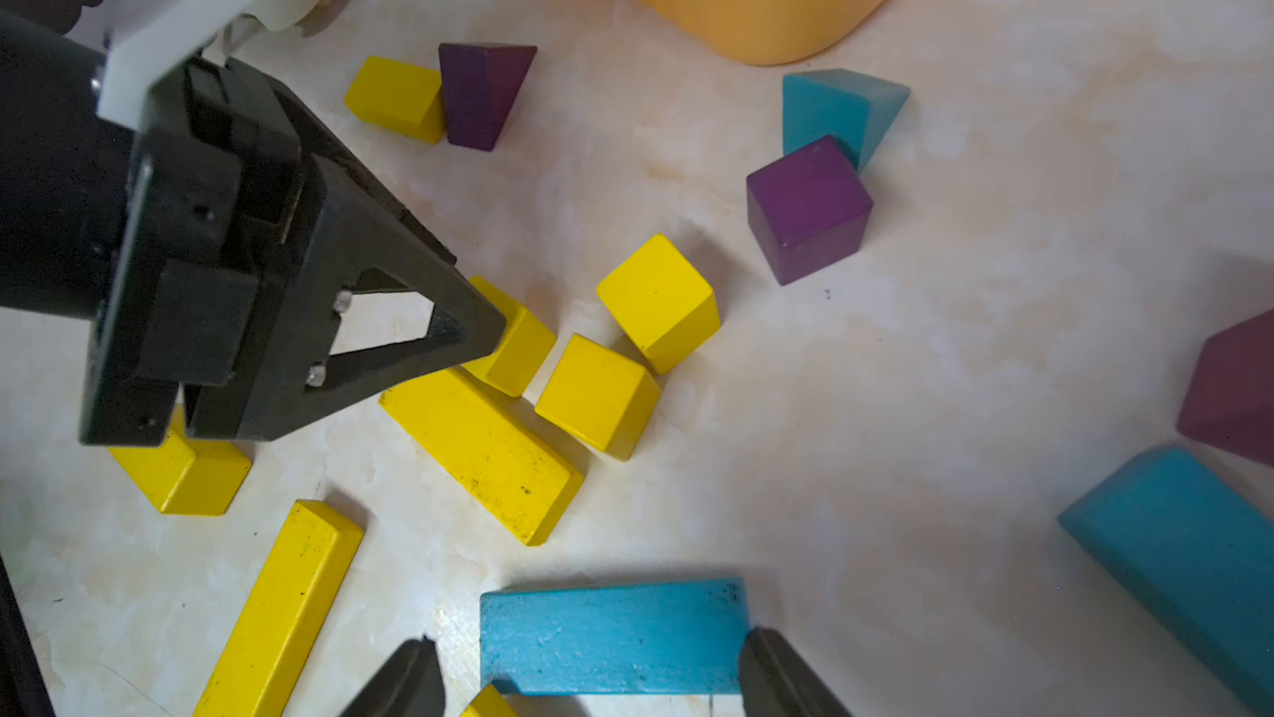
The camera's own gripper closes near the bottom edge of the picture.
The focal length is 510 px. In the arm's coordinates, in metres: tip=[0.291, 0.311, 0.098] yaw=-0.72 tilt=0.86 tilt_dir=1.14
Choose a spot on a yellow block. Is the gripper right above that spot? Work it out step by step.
Yellow block: pixel (267, 649)
Spot straight below the gripper: (663, 630)
Gap right in the picture ≈ -0.159 m
Gap up in the picture ≈ -0.013 m
Picture right, in the arm's axes = (cos(yaw), sin(yaw)) = (cos(-0.72), sin(-0.72)) = (0.752, -0.659)
Picture up, in the arm's axes = (-sin(yaw), cos(yaw)) = (0.659, 0.752)
Move = gap right × picture right + gap up × picture up = -0.159 × (0.752, -0.659) + (-0.013) × (0.659, 0.752) = (-0.128, 0.095) m
Goal = tip + move = (0.291, 0.311) + (-0.128, 0.095) = (0.163, 0.406) m
Distance to move = √((-0.128)² + 0.095²) = 0.159 m
Lined up (within 0.02 m)? 0.159 ≥ 0.02, so no
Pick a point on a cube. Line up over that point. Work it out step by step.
Cube: pixel (656, 292)
Spot straight below the gripper: (663, 630)
Gap right in the picture ≈ 0.006 m
Gap up in the picture ≈ 0.098 m
Picture right, in the arm's axes = (cos(yaw), sin(yaw)) = (cos(-0.72), sin(-0.72)) = (0.752, -0.659)
Picture up, in the arm's axes = (-sin(yaw), cos(yaw)) = (0.659, 0.752)
Move = gap right × picture right + gap up × picture up = 0.006 × (0.752, -0.659) + 0.098 × (0.659, 0.752) = (0.069, 0.070) m
Goal = tip + move = (0.291, 0.311) + (0.069, 0.070) = (0.360, 0.381) m
Distance to move = √(0.069² + 0.070²) = 0.098 m
Already lined up (within 0.02 m)? 0.098 ≥ 0.02, so no
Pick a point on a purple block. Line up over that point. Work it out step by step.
Purple block: pixel (807, 192)
Spot straight below the gripper: (663, 630)
Gap right in the picture ≈ 0.056 m
Gap up in the picture ≈ 0.124 m
Picture right, in the arm's axes = (cos(yaw), sin(yaw)) = (cos(-0.72), sin(-0.72)) = (0.752, -0.659)
Picture up, in the arm's axes = (-sin(yaw), cos(yaw)) = (0.659, 0.752)
Move = gap right × picture right + gap up × picture up = 0.056 × (0.752, -0.659) + 0.124 × (0.659, 0.752) = (0.124, 0.056) m
Goal = tip + move = (0.291, 0.311) + (0.124, 0.056) = (0.415, 0.367) m
Distance to move = √(0.124² + 0.056²) = 0.136 m
Already lined up (within 0.02 m)? 0.136 ≥ 0.02, so no
